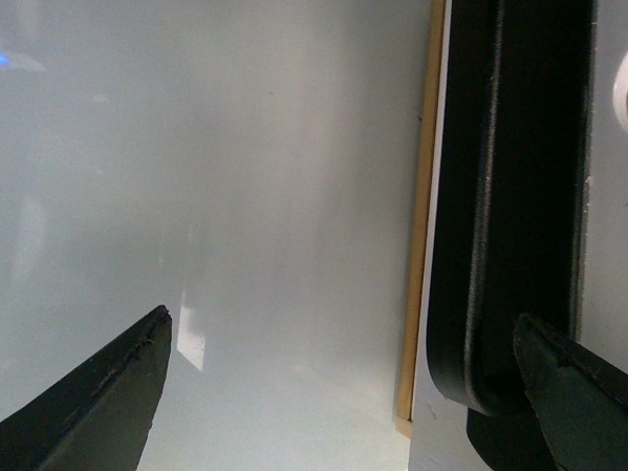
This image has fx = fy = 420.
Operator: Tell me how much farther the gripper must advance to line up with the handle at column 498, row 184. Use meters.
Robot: roughly 0.020 m
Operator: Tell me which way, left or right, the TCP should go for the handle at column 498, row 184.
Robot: right
